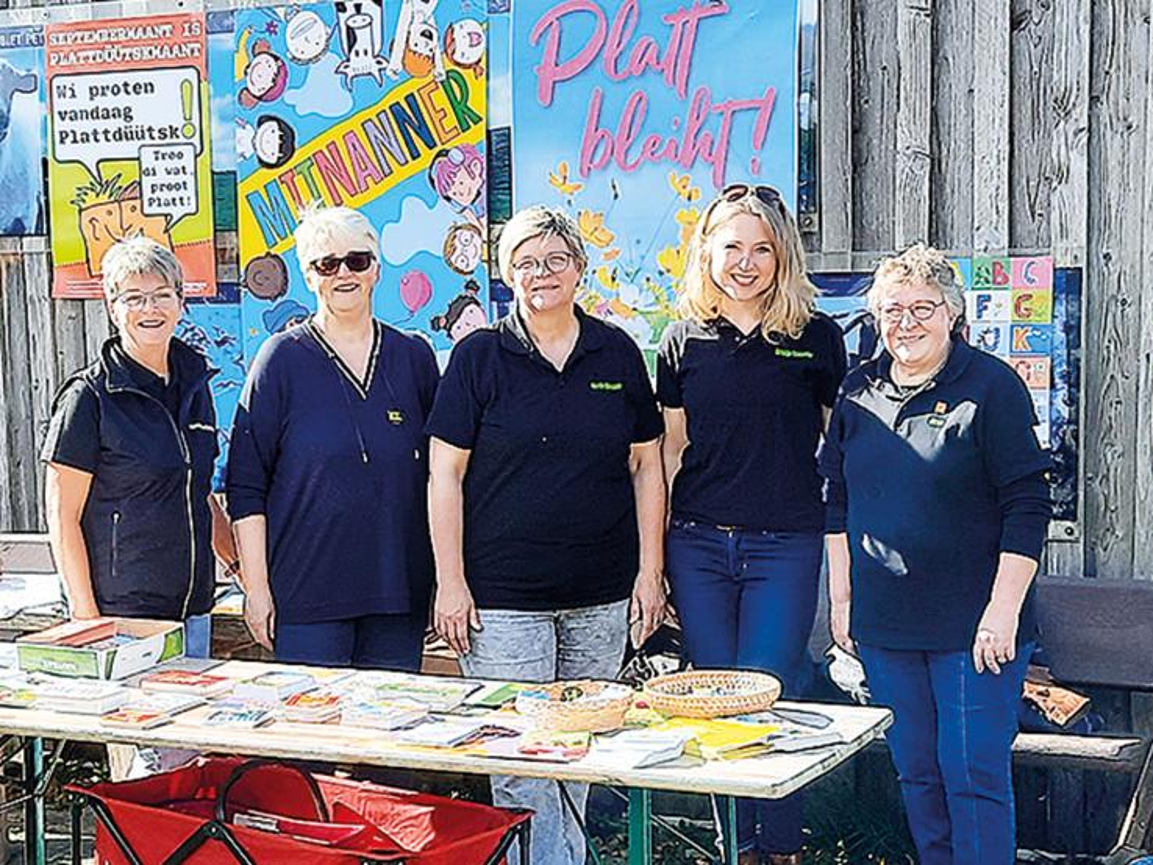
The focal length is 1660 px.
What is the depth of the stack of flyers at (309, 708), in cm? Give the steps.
Edge pixels: (277, 712), (340, 712)
Physical size ≈ 11.7 cm
Size in the image = 340 - 277 = 63 px
Depth = focal length · physical size / size in the image = 1660 · 11.7 / 63 = 308.3 cm
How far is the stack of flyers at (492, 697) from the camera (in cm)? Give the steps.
Edge pixels: (464, 703), (529, 684)
Physical size ≈ 13.1 cm
Size in the image = √((529 - 464)² + (703 - 684)²) = 68 px
Depth = focal length · physical size / size in the image = 1660 · 13.1 / 68 = 319.8 cm
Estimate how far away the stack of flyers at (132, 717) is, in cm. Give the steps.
Edge pixels: (102, 716), (171, 721)
Physical size ≈ 12.6 cm
Size in the image = √((171 - 102)² + (721 - 716)²) = 69 px
Depth = focal length · physical size / size in the image = 1660 · 12.6 / 69 = 303.1 cm
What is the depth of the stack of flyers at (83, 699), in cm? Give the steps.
Edge pixels: (37, 692), (127, 700)
Physical size ≈ 17.2 cm
Size in the image = √((127 - 37)² + (700 - 692)²) = 90 px
Depth = focal length · physical size / size in the image = 1660 · 17.2 / 90 = 317.2 cm
